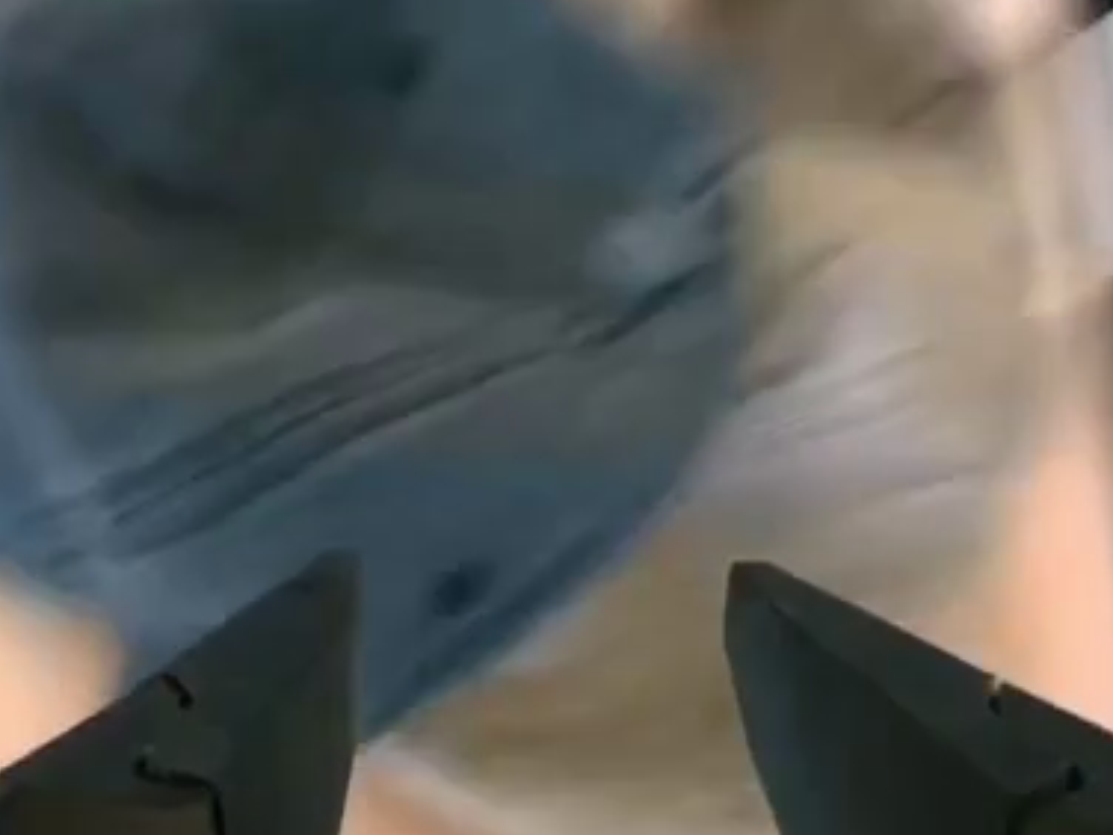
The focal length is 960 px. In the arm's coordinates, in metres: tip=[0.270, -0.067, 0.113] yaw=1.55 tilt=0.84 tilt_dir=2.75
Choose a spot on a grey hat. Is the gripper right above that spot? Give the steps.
Grey hat: at (176, 262)
Where the gripper would land: (317, 727)
Gap right in the image ~ -0.044 m
Gap up in the image ~ 0.103 m
Image right, in the arm's axes = (cos(yaw), sin(yaw)) = (cos(1.55), sin(1.55)) = (0.021, 1.000)
Image up, in the arm's axes = (-sin(yaw), cos(yaw)) = (-1.000, 0.021)
Move = gap right * image right + gap up * image up = -0.044 * (0.021, 1.000) + 0.103 * (-1.000, 0.021) = (-0.104, -0.042) m
Goal = tip + move = (0.270, -0.067) + (-0.104, -0.042) = (0.166, -0.109) m
Distance to move = sqrt((-0.104)**2 + (-0.042)**2) = 0.112 m
Lined up (within 0.02 m)? 0.112 >= 0.02, so no
